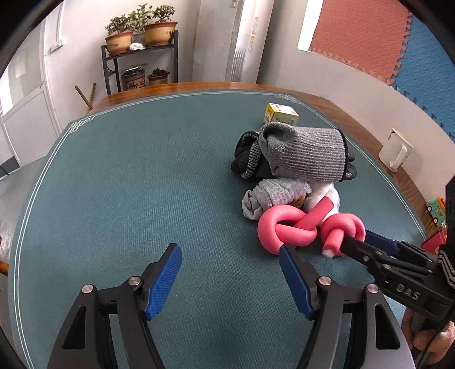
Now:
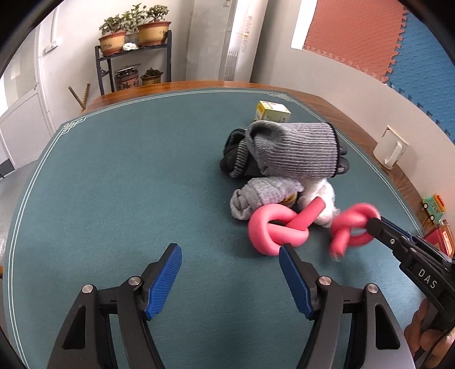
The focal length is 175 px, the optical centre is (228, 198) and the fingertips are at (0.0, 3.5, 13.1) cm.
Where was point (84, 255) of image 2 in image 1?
[89, 255]
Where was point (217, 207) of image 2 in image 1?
[227, 208]
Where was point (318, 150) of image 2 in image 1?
[328, 154]
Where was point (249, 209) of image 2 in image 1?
[260, 209]
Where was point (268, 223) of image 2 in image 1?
[277, 223]
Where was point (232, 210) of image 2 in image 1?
[243, 211]
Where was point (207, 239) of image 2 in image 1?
[216, 239]
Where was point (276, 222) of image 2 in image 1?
[285, 223]
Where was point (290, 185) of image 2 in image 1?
[299, 187]
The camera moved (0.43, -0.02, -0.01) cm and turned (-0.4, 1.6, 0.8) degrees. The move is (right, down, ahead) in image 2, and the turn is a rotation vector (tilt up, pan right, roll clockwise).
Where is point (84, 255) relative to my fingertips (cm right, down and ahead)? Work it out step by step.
In image 1: (89, 255)
Lens distortion: too large to triangulate
Estimated depth ≈ 12.6 cm
Right of the camera ≈ -14.7 cm
Down from the camera ≈ 5.8 cm
From the fingertips = (right, down, depth) − fingertips = (-14.7, 5.8, 12.6) − (0.0, 3.5, 13.1) = (-14.7, 2.3, -0.5) cm
Between the fingers? no
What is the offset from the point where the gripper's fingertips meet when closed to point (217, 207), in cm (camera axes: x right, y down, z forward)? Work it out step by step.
In image 1: (227, 208)
Lens distortion: small
With the camera's turn undone = (227, 208) rotated by (0.4, -1.6, -0.8) degrees = (222, 207)
Shift in x = 222 − 217 = 5 px, too small to triangulate
Estimated depth ≈ 18.3 cm
Right of the camera = (x − centre x) × depth / focal length = (217 − 228) × 18.3 / 175 = -1.2 cm
Down from the camera = (y − centre y) × depth / focal length = (207 − 198) × 18.3 / 175 = 0.9 cm
From the fingertips = (right, down, depth) − fingertips = (-1.2, 0.9, 18.3) − (0.0, 3.5, 13.1) = (-1.2, -2.6, 5.2) cm
Between the fingers? no
